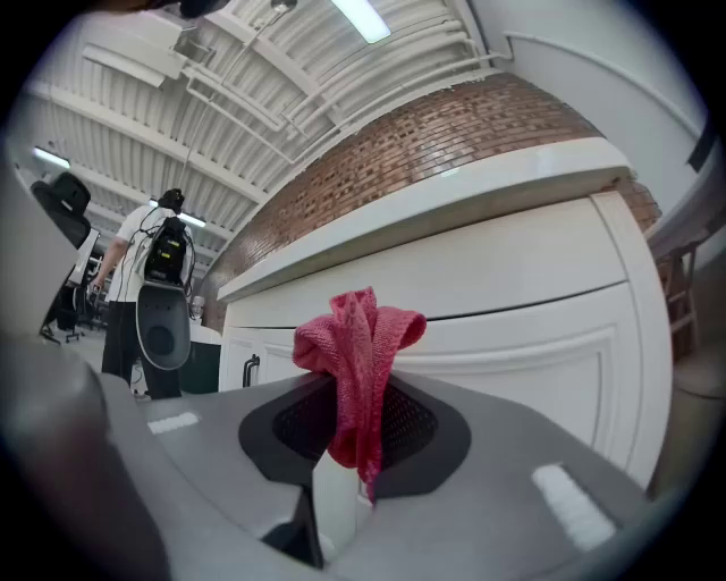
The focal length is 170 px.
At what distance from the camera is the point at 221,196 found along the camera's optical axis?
90.98 inches

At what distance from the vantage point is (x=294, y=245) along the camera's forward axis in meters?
0.274

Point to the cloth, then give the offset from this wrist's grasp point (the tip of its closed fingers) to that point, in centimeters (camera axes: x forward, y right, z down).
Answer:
[360, 351], offset (-1.8, 0.6, -1.8)

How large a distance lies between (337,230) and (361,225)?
0.127 feet

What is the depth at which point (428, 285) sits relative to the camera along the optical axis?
6.74 inches

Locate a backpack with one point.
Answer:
[158,272]

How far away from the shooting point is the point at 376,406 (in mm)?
82

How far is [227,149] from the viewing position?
5.370 feet

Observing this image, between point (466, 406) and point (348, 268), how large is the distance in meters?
0.211

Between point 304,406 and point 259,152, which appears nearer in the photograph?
point 304,406

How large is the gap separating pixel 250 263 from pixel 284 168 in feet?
4.683

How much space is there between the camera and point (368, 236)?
195 mm

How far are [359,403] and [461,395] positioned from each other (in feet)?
0.169

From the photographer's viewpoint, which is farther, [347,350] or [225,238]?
[225,238]

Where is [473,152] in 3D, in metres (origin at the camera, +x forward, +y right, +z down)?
(0.627, 0.547, -0.660)

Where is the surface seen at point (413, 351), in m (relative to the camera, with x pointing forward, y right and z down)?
(0.162, 0.051, 0.065)

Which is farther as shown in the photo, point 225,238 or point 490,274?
point 225,238

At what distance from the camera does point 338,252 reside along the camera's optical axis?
227mm

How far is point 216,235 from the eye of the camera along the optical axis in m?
3.007
